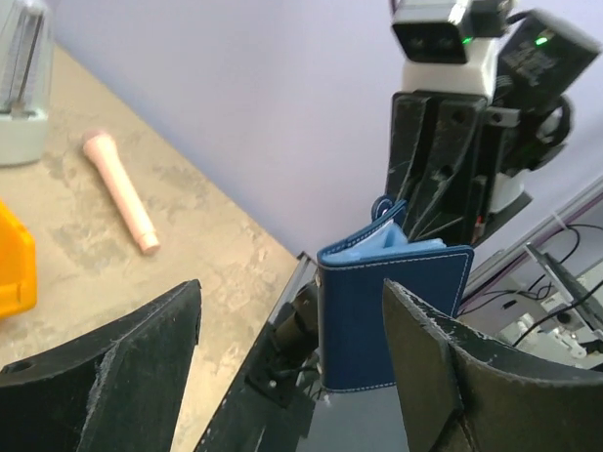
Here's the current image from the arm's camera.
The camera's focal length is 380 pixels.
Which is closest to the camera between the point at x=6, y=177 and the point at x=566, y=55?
The point at x=566, y=55.

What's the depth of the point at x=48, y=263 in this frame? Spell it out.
Four hundred forty-one millimetres.

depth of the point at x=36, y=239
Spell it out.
Four hundred fifty millimetres.

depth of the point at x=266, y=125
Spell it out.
Seven hundred eighty-six millimetres.

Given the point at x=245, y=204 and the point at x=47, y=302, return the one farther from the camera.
The point at x=245, y=204.

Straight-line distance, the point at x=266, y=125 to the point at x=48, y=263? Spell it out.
Four hundred seventy-nine millimetres.

